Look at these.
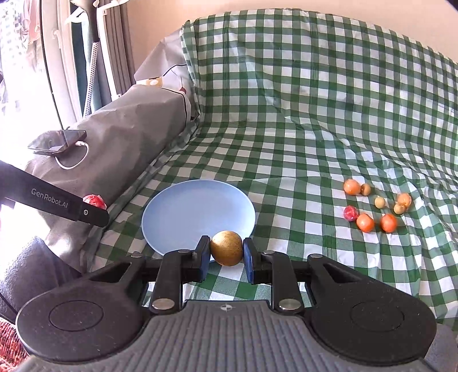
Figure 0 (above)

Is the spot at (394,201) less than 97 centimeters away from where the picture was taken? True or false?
True
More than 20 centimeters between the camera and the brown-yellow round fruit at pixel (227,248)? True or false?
False
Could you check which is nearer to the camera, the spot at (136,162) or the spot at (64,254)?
The spot at (64,254)
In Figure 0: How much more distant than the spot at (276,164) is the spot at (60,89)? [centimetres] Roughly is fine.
23 centimeters
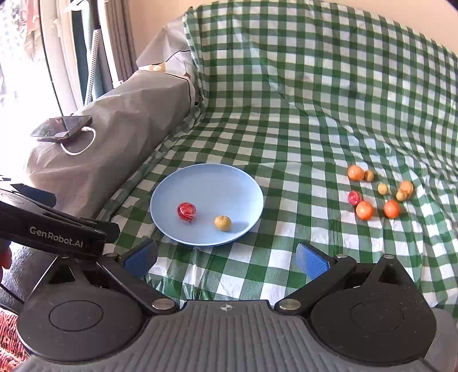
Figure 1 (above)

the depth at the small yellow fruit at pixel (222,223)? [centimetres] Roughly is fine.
33 centimeters
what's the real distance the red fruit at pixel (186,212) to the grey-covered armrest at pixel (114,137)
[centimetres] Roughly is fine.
21 centimeters
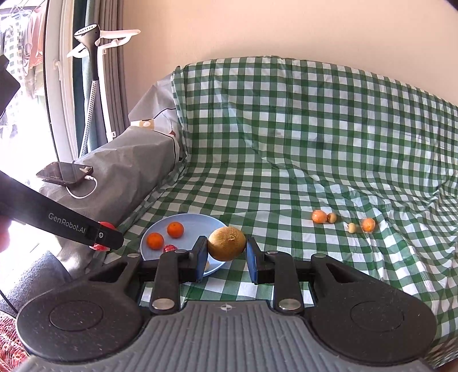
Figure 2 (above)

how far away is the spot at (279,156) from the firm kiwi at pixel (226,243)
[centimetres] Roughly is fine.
65 centimeters
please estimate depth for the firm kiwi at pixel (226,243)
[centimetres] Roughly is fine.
13 centimeters
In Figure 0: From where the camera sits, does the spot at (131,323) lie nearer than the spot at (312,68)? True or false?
True
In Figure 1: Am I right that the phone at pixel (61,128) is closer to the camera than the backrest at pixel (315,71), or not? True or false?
True
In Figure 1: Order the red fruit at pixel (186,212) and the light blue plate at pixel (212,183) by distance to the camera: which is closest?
The red fruit
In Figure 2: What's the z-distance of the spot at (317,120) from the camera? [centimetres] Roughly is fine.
70 centimeters
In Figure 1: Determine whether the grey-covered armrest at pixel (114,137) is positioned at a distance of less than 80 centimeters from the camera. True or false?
True
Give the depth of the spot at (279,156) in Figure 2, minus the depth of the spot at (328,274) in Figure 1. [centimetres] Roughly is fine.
66 centimeters
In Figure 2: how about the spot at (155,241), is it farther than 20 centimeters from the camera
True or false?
True
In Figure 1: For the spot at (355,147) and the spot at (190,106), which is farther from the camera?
The spot at (190,106)
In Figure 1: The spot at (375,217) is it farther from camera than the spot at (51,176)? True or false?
True
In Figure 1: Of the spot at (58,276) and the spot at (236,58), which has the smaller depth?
The spot at (58,276)
